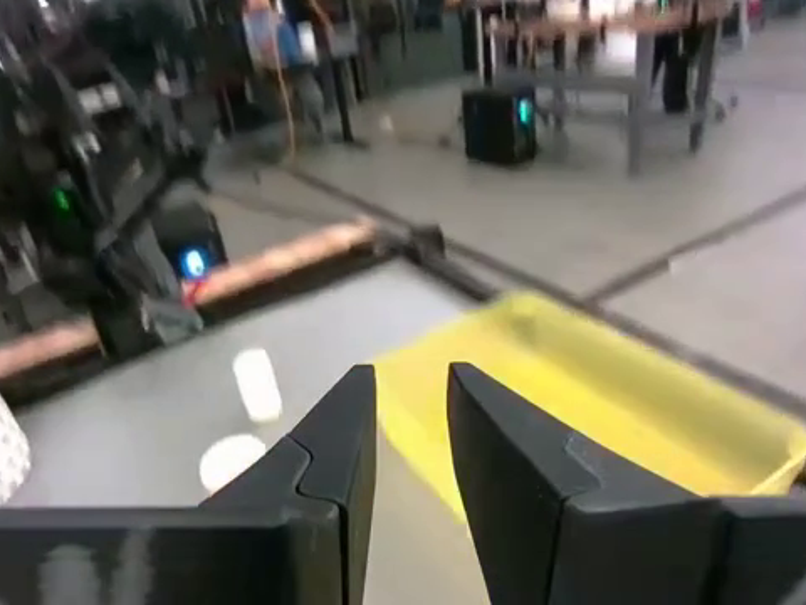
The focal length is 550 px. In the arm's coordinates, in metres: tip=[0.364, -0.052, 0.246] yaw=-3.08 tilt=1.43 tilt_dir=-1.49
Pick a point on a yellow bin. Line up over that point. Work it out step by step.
Yellow bin: pixel (643, 404)
Where the gripper would land: below the picture
Offset right in the picture ≈ 0.175 m
Offset up in the picture ≈ 0.256 m
Picture right, in the arm's axes = (cos(yaw), sin(yaw)) = (cos(-3.08), sin(-3.08)) = (-0.998, -0.062)
Picture up, in the arm's axes = (-sin(yaw), cos(yaw)) = (0.062, -0.998)
Move = offset right × picture right + offset up × picture up = 0.175 × (-0.998, -0.062) + 0.256 × (0.062, -0.998) = (-0.159, -0.266) m
Target = tip + move = (0.364, -0.052) + (-0.159, -0.266) = (0.205, -0.318) m
Distance to move = √((-0.159)² + (-0.266)²) = 0.310 m
Already lined up (within 0.02 m)? 0.310 ≥ 0.02, so no
